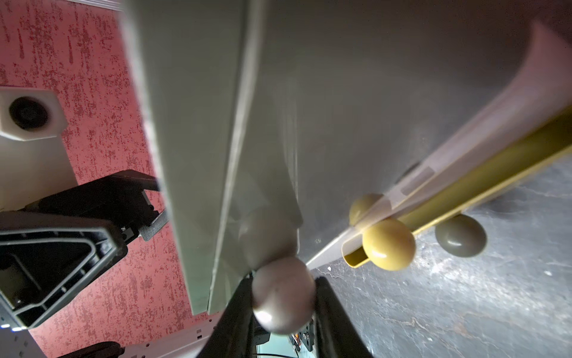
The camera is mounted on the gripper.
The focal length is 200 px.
Would the yellow knob @ (x=388, y=239) go between two walls 5 cm apart? Return a boolean.
Answer: true
Give me the range from the camera to the yellow knob @ (x=388, y=239).
Answer: 11.4 cm
